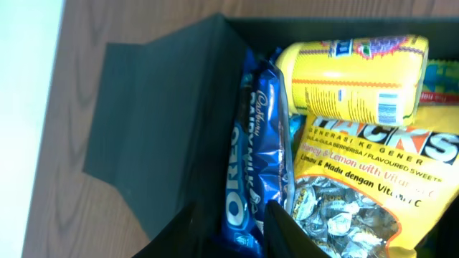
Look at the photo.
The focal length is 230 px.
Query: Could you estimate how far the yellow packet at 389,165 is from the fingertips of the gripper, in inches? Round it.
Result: 4
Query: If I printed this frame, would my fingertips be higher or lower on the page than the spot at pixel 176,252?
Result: higher
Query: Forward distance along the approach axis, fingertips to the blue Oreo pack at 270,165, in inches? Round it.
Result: 3
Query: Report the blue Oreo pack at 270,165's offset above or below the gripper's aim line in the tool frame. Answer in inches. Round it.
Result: down 1
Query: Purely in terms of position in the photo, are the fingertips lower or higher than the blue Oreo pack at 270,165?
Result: lower
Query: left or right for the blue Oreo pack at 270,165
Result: right
